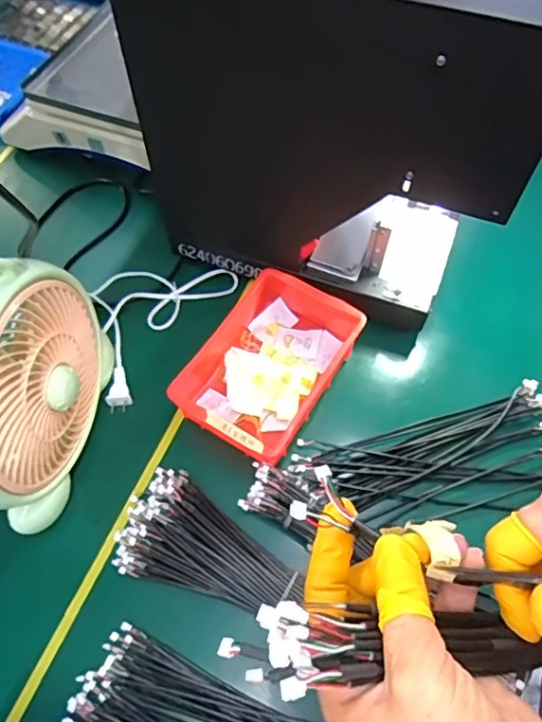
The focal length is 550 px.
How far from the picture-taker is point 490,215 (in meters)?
0.458

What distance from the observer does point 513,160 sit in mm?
411

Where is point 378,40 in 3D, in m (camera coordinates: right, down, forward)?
(0.072, -0.215, 0.366)

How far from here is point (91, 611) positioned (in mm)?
498

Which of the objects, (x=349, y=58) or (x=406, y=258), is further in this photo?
(x=406, y=258)

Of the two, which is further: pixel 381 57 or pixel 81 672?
pixel 81 672

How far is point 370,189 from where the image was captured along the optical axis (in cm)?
48.6

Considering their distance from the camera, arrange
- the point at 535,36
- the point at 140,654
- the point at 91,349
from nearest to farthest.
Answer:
1. the point at 535,36
2. the point at 140,654
3. the point at 91,349

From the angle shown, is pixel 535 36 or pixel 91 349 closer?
pixel 535 36

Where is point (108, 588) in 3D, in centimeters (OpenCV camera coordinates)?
(-15.1, 21.2, 50.9)

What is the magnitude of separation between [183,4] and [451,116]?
0.213 metres

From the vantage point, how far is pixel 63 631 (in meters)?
0.487

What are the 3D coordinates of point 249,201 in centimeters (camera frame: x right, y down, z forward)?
(-2.1, -16.1, 55.1)

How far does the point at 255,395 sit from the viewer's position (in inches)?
23.37

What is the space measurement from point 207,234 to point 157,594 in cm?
38.0

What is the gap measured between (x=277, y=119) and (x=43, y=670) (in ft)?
1.669

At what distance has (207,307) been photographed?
0.675 m

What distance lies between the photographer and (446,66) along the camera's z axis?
1.199 ft

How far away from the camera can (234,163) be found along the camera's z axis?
0.514m

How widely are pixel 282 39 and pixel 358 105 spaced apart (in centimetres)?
7.3

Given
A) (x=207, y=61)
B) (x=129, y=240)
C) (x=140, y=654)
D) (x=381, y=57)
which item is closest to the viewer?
(x=381, y=57)

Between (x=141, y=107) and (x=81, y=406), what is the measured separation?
28.7cm

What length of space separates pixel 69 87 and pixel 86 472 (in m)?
0.482
